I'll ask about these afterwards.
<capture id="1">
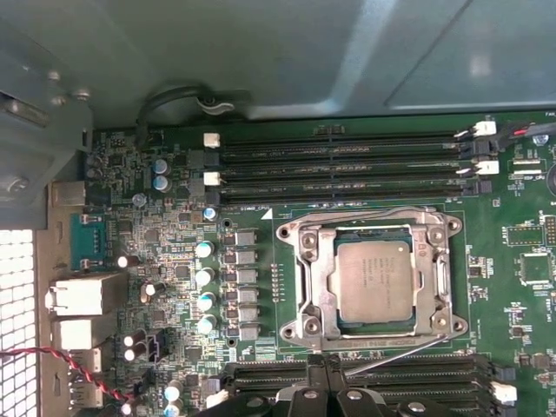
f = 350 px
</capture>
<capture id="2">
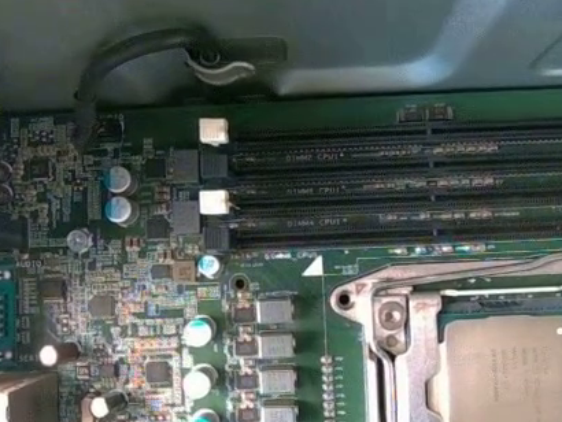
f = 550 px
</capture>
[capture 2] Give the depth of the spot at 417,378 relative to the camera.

15.5 centimetres

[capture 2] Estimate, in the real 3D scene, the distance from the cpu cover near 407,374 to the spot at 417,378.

0.3 centimetres

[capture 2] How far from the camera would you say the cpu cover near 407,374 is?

15.6 centimetres

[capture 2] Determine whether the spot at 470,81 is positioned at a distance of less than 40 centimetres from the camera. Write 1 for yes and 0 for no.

1

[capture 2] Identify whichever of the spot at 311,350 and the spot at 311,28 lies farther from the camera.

The spot at 311,350

